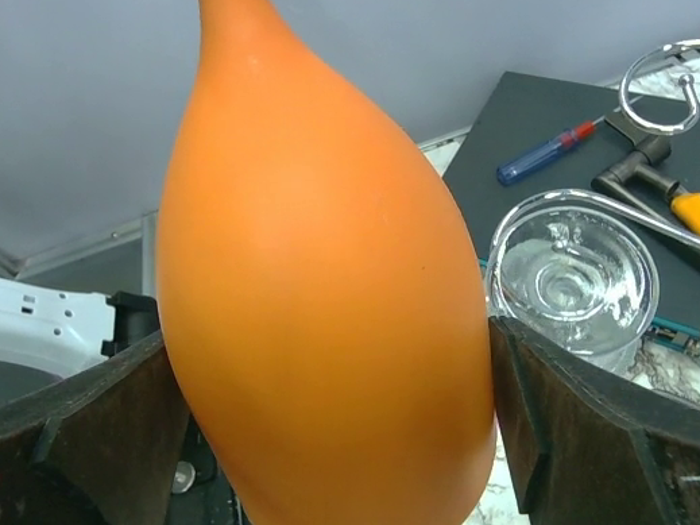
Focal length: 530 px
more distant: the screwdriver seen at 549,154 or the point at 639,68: The point at 639,68
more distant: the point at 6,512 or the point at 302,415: The point at 302,415
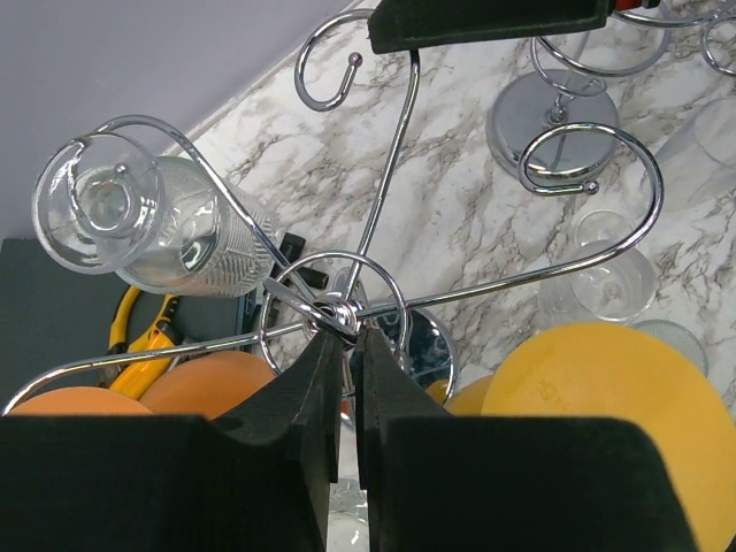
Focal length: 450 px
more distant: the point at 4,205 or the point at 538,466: The point at 4,205
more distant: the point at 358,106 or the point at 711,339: The point at 358,106
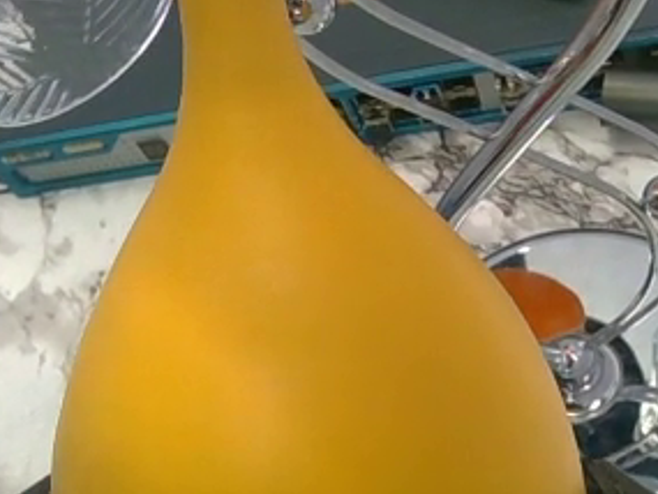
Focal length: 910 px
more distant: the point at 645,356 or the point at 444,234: The point at 645,356
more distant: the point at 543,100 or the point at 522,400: The point at 543,100
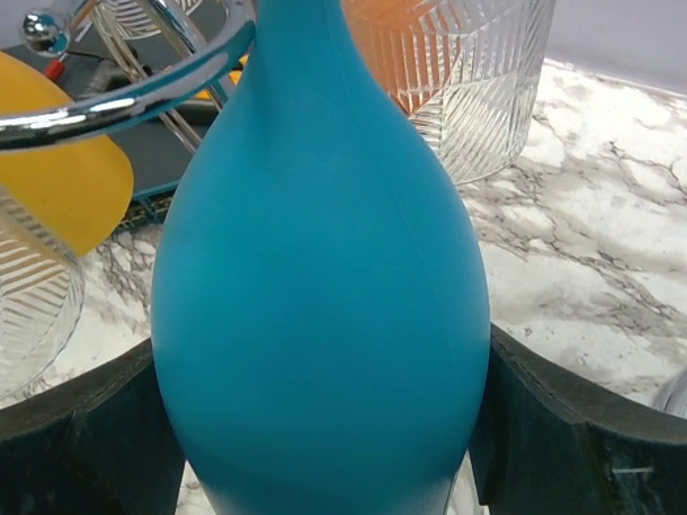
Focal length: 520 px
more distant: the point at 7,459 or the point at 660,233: The point at 660,233
